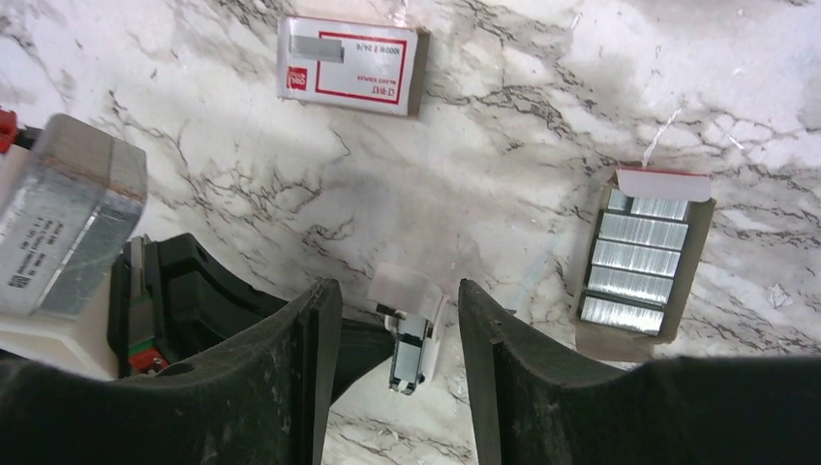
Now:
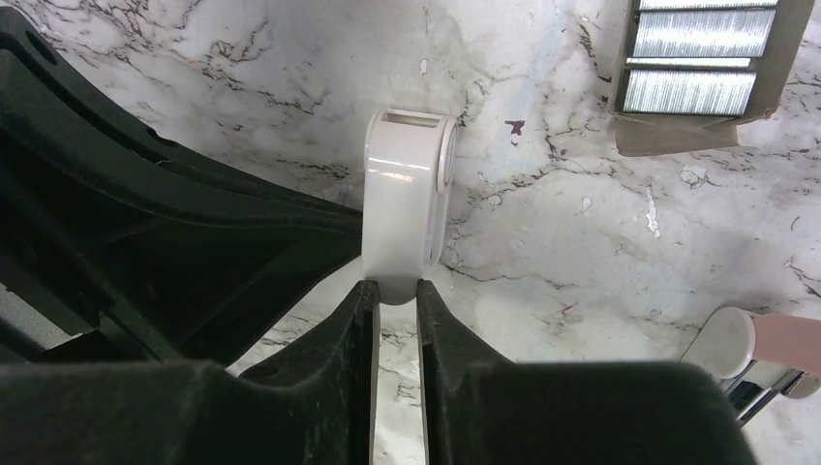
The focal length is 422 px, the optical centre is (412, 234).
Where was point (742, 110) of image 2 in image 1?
[656, 332]
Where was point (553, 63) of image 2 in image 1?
[538, 279]
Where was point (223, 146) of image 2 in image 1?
[304, 286]
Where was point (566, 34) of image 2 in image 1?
[547, 264]
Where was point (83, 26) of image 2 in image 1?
[228, 199]
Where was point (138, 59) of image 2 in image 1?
[260, 224]
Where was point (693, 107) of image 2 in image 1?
[625, 324]
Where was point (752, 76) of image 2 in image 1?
[661, 313]
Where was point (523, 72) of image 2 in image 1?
[518, 281]
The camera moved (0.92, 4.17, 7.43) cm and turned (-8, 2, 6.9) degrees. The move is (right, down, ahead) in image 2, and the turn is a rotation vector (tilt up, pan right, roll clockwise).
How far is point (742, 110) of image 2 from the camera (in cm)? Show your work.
Match in image 1: (656, 332)
Lens distortion: small
With the camera's turn undone = (656, 332) rotated by (8, -2, -6.9) degrees = (639, 243)
Parallax in y = 243 - 110 = 133 px
Pixels from centre = 243 - 234 = 9 px
Depth = (focal length * move down - pixels from centre * move ahead) / parallax = (422 * 4.17 - 9 * 7.43) / 133 = (1759.74 - 66.87) / 133 = 1692.87 / 133 = 12.7 cm
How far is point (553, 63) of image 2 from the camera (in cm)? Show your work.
Match in image 1: (538, 279)
Lens distortion: small
With the camera's turn undone = (538, 279) rotated by (8, -2, -6.9) degrees = (523, 206)
Parallax in y = 206 - 63 = 143 px
Pixels from centre = 206 - 234 = -28 px
Depth = (focal length * move down - pixels from centre * move ahead) / parallax = (422 * 4.17 - (-28) * 7.43) / 143 = (1759.74 - (-208.04)) / 143 = 1967.78 / 143 = 13.8 cm
